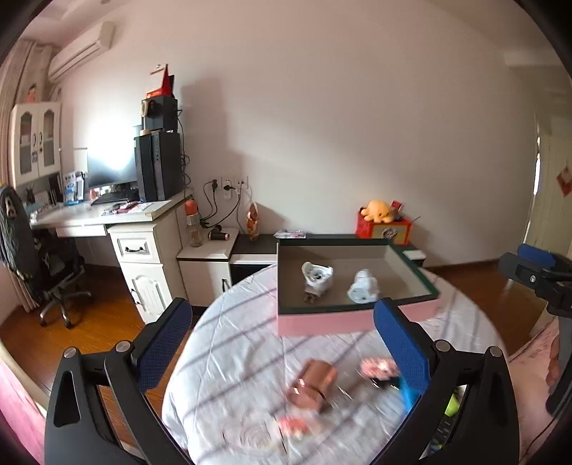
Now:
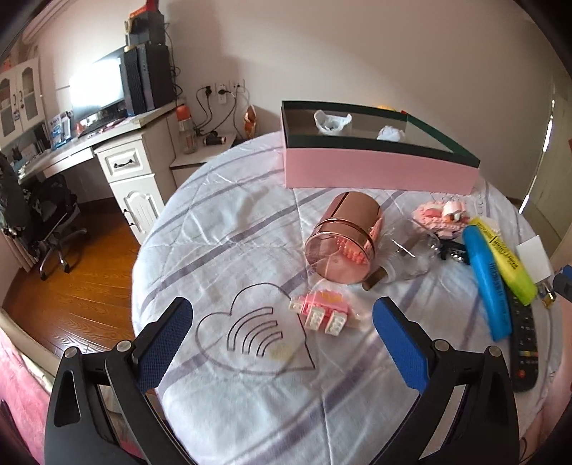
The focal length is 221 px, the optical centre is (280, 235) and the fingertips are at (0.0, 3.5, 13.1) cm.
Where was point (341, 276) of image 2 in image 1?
[307, 404]
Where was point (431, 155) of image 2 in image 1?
[390, 305]
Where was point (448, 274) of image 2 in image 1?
[384, 399]
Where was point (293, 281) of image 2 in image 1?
[277, 409]
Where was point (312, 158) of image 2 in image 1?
[295, 321]
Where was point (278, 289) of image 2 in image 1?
[269, 414]
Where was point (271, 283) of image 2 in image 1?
[265, 410]
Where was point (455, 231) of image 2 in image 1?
[391, 376]
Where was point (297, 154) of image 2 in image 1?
[285, 319]
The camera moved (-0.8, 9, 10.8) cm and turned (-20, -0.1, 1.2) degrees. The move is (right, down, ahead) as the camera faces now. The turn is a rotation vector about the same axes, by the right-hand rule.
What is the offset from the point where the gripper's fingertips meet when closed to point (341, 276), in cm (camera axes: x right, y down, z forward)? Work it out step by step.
In image 1: (307, 404)
Lens distortion: too large to triangulate
Depth ≈ 13.9 cm
Right of the camera ≈ 4.0 cm
Down from the camera ≈ 2.7 cm
Offset = (right, down, depth) − fingertips = (4.0, 2.7, 13.9) − (0.0, 3.5, 13.1) = (4.0, -0.8, 0.8) cm
Between the fingers? maybe
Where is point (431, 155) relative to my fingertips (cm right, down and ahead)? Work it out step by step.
In image 1: (390, 305)
Lens distortion: too large to triangulate
Depth ≈ 20.3 cm
Right of the camera ≈ 17.8 cm
Down from the camera ≈ -9.5 cm
Offset = (right, down, depth) − fingertips = (17.8, -9.5, 20.3) − (0.0, 3.5, 13.1) = (17.8, -13.0, 7.2) cm
Between the fingers? no
